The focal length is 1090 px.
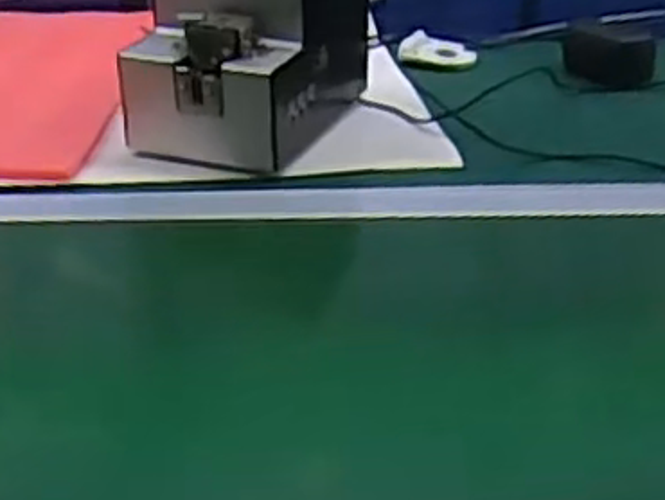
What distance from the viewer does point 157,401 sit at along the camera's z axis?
48.68 inches

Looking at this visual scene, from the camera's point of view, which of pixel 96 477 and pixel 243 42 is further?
pixel 96 477

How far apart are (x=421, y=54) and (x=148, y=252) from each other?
405 mm

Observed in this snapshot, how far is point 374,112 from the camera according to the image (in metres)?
0.88

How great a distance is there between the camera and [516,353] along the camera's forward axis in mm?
1210

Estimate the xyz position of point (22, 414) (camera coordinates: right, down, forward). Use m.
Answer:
(-0.348, 0.185, 1.193)

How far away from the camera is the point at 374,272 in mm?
1252

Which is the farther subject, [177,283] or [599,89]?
[177,283]

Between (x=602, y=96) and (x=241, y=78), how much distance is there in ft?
1.22

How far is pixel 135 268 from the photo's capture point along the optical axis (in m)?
1.23

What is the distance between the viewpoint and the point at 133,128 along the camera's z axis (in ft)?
2.63

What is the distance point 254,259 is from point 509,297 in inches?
11.47

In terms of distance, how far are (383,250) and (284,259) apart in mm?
114

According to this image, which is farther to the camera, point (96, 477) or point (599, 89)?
point (96, 477)

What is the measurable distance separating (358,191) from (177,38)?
173 mm

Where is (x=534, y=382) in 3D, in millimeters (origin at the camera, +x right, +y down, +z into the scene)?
(221, 145, 1201)

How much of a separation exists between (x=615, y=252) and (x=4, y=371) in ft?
2.23

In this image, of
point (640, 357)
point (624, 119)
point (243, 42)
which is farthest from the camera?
point (640, 357)

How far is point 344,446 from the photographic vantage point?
4.077 feet

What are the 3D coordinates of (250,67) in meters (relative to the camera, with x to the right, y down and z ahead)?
(-0.057, -0.126, 0.752)

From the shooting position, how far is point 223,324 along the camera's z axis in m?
1.25

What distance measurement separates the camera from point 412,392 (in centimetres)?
123.7

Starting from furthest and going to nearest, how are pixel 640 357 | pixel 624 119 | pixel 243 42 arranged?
1. pixel 640 357
2. pixel 624 119
3. pixel 243 42
